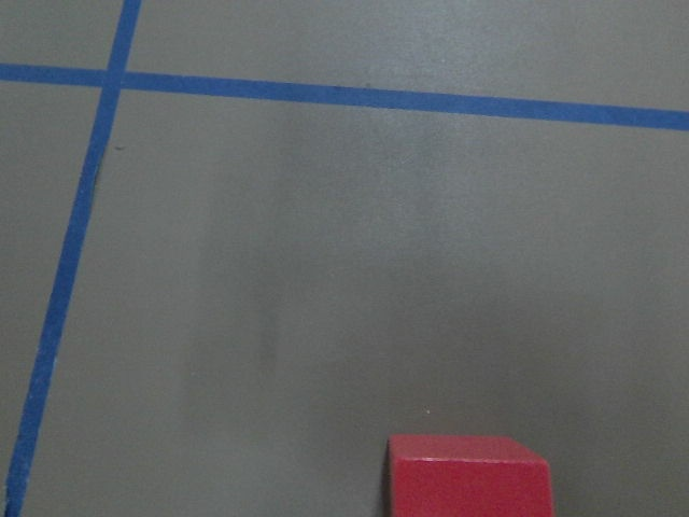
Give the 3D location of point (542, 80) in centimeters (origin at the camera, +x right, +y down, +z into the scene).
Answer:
(10.0, -8.9, 25.1)

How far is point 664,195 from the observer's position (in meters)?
0.235

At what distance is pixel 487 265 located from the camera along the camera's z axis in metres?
0.232

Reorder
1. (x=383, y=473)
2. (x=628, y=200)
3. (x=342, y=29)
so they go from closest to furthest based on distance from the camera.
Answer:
(x=383, y=473)
(x=628, y=200)
(x=342, y=29)

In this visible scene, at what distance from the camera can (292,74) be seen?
25.8 cm

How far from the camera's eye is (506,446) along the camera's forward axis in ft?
0.622

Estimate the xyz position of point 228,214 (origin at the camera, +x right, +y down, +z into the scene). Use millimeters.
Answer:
(-57, -20, 243)

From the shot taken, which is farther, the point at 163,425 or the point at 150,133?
the point at 150,133

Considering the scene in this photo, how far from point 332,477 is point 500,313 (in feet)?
0.342

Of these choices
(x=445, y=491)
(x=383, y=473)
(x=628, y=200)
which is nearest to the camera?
(x=445, y=491)

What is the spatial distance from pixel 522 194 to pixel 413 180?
5.2 centimetres

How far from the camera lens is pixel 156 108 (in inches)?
10.13

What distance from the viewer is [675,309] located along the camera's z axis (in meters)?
0.224

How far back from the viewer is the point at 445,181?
242 mm

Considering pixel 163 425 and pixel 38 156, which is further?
pixel 38 156

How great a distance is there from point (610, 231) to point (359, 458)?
6.15 inches

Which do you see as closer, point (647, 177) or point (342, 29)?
point (647, 177)

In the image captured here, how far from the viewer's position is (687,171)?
23.7 cm

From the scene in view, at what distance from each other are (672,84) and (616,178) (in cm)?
6.0

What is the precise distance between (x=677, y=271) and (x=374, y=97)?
16.6 centimetres

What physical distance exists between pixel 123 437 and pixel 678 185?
0.284 m

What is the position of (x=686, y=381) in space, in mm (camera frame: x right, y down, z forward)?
(150, 55, 217)

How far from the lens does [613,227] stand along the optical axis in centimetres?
23.3
